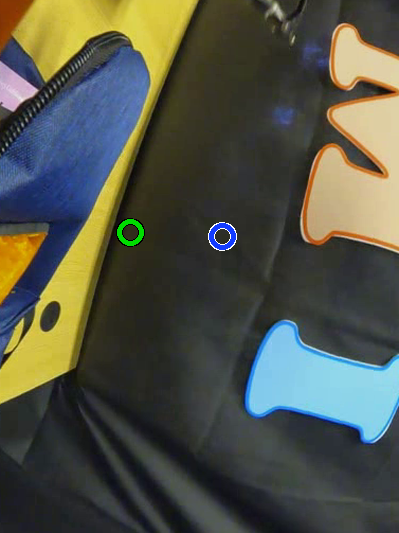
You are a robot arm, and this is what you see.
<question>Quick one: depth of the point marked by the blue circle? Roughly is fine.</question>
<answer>524 mm.</answer>
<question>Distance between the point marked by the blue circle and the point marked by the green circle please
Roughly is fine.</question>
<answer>181 mm.</answer>
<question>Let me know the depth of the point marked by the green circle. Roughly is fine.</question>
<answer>570 mm.</answer>
